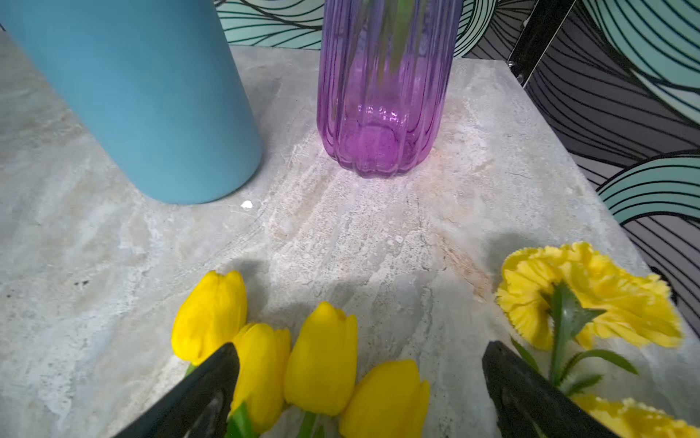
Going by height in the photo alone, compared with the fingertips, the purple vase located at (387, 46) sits higher.
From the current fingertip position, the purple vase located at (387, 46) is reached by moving 18 millimeters to the right, 108 millimeters up and 119 millimeters forward.
